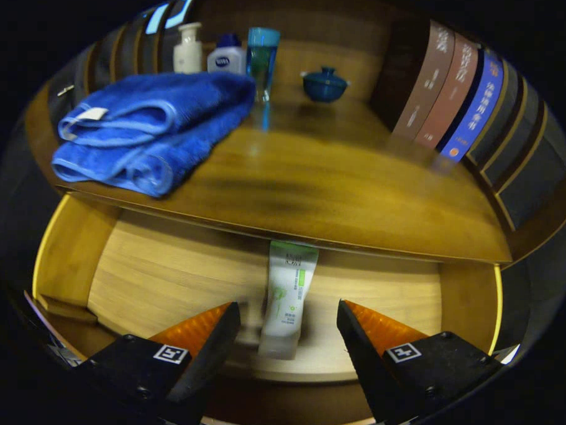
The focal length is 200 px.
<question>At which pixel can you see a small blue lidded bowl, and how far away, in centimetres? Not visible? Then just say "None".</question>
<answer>(325, 84), 22.4 centimetres</answer>
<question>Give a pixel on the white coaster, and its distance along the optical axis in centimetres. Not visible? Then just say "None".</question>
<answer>None</answer>
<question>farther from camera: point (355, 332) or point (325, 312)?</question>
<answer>Point (325, 312) is further away.</answer>
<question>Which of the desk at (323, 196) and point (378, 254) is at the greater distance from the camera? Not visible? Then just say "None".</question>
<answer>the desk at (323, 196)</answer>
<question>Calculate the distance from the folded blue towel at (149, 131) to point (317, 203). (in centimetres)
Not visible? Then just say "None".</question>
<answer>approx 13.1 centimetres</answer>
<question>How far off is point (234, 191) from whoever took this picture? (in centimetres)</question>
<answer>It's roughly 13.4 centimetres from the lens.</answer>
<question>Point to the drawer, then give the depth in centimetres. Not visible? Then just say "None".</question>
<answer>(168, 284), 19.2 centimetres</answer>
